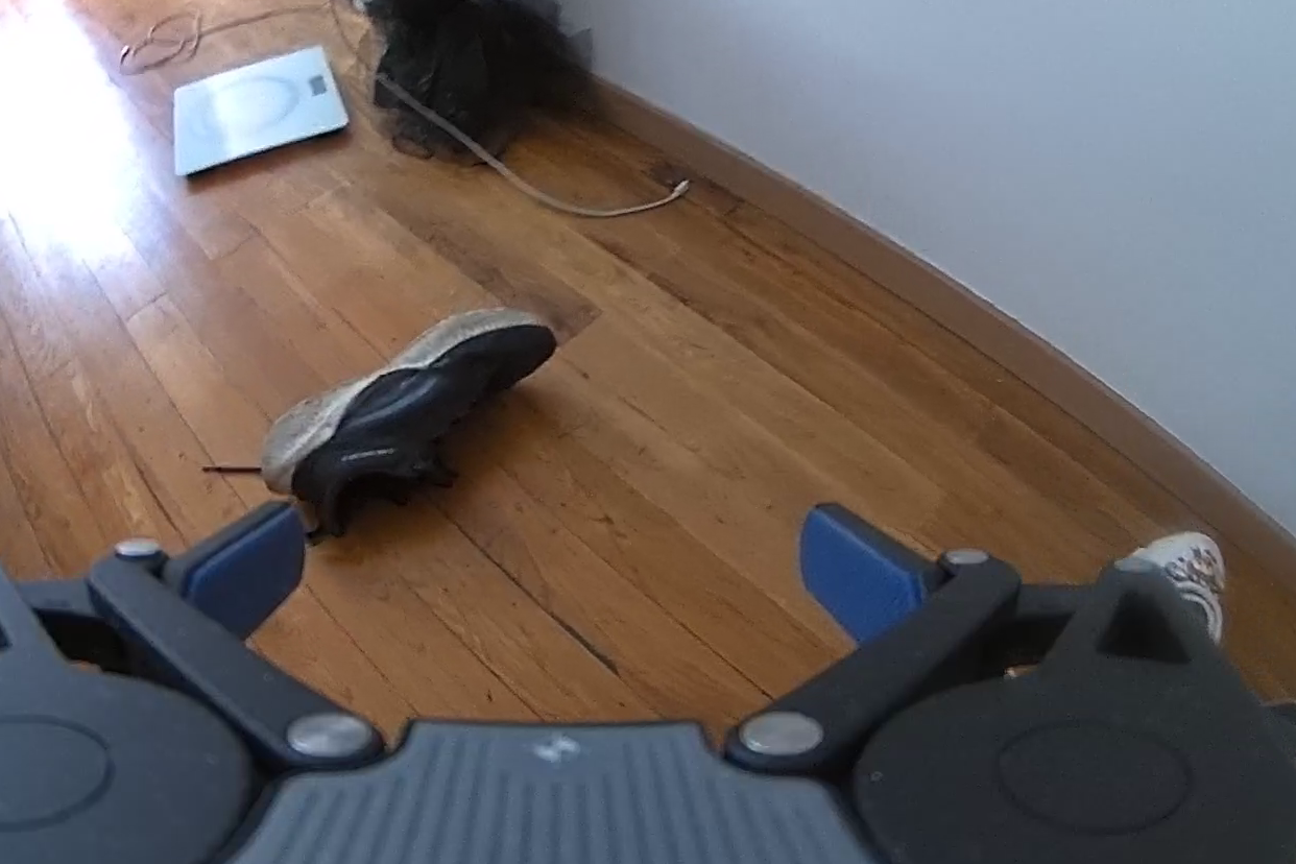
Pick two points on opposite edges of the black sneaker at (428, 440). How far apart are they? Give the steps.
Physical size ≈ 10.4 cm
Opposite edges: (385, 367), (452, 481)
Apparent size = √((452 − 385)² + (481 − 367)²) = 132 px
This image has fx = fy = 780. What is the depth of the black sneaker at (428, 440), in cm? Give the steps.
Depth = focal length × physical size / apparent size = 780 × 10.4 / 132 = 61.5 cm
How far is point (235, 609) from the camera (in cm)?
10.5
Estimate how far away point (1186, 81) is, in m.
0.415
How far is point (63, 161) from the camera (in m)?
0.928
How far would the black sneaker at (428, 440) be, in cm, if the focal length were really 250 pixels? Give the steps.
Depth = focal length × physical size / apparent size = 250 × 10.4 / 132 = 19.7 cm
